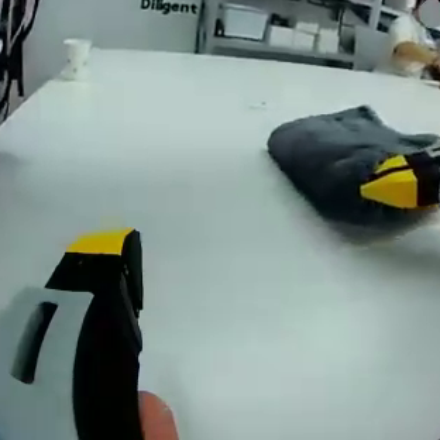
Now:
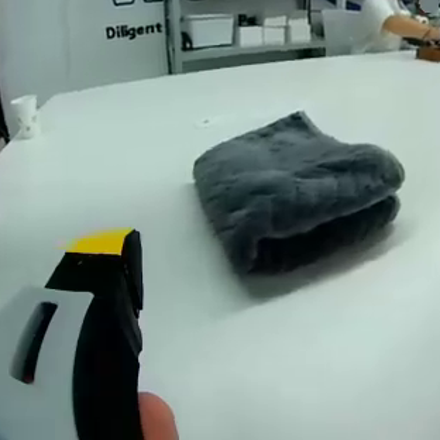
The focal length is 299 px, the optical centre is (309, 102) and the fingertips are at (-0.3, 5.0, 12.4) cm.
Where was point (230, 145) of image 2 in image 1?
[311, 121]
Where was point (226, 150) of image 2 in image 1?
[308, 124]
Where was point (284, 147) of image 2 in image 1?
[361, 129]
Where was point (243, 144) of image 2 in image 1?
[322, 122]
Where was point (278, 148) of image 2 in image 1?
[356, 129]
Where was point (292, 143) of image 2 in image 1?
[366, 128]
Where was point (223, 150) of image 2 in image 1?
[305, 123]
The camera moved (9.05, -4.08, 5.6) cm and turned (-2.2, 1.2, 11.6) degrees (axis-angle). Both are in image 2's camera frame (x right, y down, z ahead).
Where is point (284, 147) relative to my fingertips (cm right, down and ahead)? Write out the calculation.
Same point in image 1: (361, 129)
Lens distortion: small
With the camera's turn undone = (361, 129) rotated by (2.2, -1.2, -11.6) degrees = (358, 107)
Disparity in x = 358 - 284 = 74 px
Pixels from centre = 358 - 309 = 49 px
Depth = (focal length * move right - pixels from centre * move ahead) / disparity = (299 * 9.05 - 49 * 5.6) / 74 = (2705.95 - 274.4) / 74 = 2431.55 / 74 = 32.9 cm
Right of the camera = (x - centre x) * depth / focal length = (284 - 309) * 32.9 / 299 = -2.8 cm
Down from the camera = (y - centre y) * depth / focal length = (147 - 102) * 32.9 / 299 = 5.0 cm
From the fingertips = (right, down, depth) - fingertips = (-2.8, 5.0, 32.9) - (-0.3, 5.0, 12.4) = (-2.5, 0.0, 20.5) cm
Would closing now pinch that exact spot? no
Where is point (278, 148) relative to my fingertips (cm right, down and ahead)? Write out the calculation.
Same point in image 1: (356, 129)
Lens distortion: small
With the camera's turn undone = (356, 129) rotated by (2.2, -1.2, -11.6) degrees = (353, 108)
Disparity in x = 353 - 278 = 75 px
Pixels from centre = 353 - 309 = 44 px
Depth = (focal length * move right - pixels from centre * move ahead) / disparity = (299 * 9.05 - 44 * 5.6) / 75 = (2705.95 - 246.4) / 75 = 2459.55 / 75 = 32.8 cm
Right of the camera ≈ -3.4 cm
Down from the camera ≈ 5.2 cm
From the fingertips = (right, down, depth) - fingertips = (-3.4, 5.2, 32.8) - (-0.3, 5.0, 12.4) = (-3.1, 0.2, 20.4) cm
Would closing now pinch that exact spot? no
